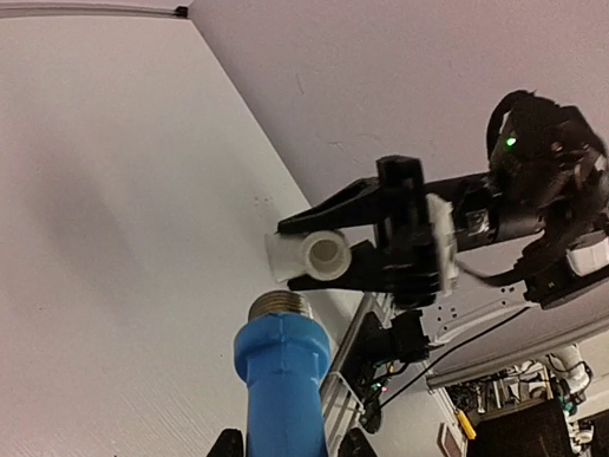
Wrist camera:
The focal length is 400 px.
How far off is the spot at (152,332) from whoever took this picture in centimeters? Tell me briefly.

The spot at (152,332) sits 41.2 cm from the camera.

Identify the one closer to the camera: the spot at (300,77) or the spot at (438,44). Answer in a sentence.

Out of the spot at (300,77) and the spot at (438,44), closest to the camera is the spot at (438,44).

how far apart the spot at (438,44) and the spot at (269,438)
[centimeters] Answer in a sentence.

The segment joining the spot at (438,44) and the spot at (269,438) has a length of 73.9 cm.

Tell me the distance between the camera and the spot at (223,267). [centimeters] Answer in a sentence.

The photo places the spot at (223,267) at a depth of 55.0 cm.

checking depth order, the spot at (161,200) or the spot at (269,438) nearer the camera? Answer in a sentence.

Comparing how far the spot at (161,200) and the spot at (269,438) are from the camera, the nearer is the spot at (269,438).

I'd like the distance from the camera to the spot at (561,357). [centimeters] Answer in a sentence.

The z-distance from the camera to the spot at (561,357) is 172.6 cm.

